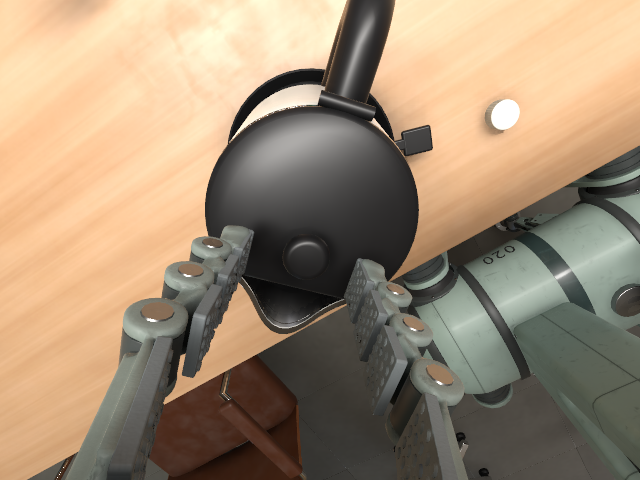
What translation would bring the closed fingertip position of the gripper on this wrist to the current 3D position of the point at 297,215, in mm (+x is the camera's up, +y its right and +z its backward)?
(31, -3, -31)

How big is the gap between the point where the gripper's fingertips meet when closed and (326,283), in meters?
0.05

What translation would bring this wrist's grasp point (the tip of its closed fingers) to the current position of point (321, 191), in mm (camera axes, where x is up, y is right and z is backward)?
(43, 9, -28)

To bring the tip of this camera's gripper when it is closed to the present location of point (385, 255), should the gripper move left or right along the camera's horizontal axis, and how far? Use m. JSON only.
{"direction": "right", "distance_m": 0.046}

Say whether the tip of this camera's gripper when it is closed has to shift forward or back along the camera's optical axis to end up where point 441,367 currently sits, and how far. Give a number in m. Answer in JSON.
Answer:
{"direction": "back", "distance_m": 0.049}

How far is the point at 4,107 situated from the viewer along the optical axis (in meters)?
0.36

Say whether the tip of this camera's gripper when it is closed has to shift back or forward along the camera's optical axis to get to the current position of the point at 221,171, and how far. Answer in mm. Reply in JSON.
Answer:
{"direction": "forward", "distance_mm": 27}

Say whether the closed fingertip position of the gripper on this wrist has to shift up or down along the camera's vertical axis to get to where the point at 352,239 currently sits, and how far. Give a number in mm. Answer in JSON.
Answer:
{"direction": "up", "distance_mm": 19}

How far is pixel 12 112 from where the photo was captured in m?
0.36

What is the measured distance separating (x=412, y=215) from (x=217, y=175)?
0.11m

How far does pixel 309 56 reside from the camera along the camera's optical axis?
35.2 cm

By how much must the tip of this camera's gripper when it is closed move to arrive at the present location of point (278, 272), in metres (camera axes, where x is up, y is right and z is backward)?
(0.000, -0.015, -0.047)

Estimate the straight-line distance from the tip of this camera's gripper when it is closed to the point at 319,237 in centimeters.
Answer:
4.2

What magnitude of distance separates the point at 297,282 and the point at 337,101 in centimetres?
10.0

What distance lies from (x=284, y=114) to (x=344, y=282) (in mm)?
96

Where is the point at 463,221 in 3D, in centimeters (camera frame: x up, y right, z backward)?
(2.3, 17.7, -42.3)

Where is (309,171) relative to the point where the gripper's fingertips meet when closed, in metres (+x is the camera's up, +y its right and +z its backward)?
(0.053, 0.003, -0.024)

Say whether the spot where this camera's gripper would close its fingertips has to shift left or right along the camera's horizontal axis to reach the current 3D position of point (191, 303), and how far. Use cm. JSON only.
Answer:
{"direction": "left", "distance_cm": 2.8}

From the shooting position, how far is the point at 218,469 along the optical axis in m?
0.99

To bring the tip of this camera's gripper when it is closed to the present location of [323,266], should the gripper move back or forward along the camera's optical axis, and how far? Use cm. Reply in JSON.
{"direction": "forward", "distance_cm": 2.3}
